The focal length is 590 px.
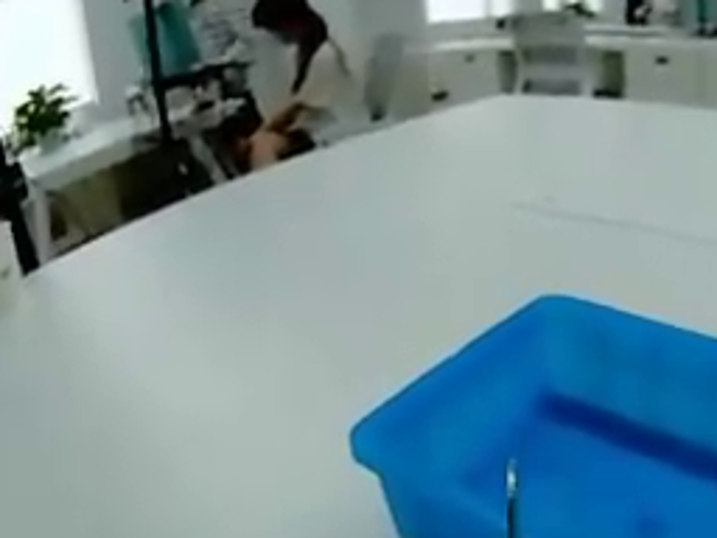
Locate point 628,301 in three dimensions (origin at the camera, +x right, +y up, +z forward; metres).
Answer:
(0.162, -0.018, 0.332)

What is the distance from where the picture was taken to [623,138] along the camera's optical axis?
2.304 feet

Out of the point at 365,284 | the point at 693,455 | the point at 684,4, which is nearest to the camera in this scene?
the point at 693,455

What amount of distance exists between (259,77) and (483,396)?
240.5 centimetres

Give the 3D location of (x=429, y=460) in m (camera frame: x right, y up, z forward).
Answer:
(0.025, -0.071, 0.212)

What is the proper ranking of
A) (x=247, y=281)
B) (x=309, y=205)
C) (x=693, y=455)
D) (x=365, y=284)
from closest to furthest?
(x=693, y=455)
(x=365, y=284)
(x=247, y=281)
(x=309, y=205)

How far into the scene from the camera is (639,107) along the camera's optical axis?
0.88 metres

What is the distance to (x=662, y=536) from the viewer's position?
0.17 meters

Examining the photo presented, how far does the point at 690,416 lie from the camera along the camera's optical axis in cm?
20.2

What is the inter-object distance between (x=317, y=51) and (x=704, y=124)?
5.403 feet

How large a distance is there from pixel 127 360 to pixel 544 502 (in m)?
0.30

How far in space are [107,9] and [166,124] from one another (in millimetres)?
2878

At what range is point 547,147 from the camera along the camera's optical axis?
2.301ft

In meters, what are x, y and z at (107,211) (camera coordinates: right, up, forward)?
(-1.268, 0.300, 2.780)

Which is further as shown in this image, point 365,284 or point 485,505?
point 365,284

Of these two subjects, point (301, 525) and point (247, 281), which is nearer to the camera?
point (301, 525)

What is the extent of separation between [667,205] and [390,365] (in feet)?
1.02

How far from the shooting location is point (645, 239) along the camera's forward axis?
408mm

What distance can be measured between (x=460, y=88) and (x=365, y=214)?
3044mm

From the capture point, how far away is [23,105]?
8.813ft

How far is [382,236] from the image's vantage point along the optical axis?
0.51m

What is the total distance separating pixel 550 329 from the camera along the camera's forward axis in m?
0.24

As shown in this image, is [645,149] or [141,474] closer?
[141,474]
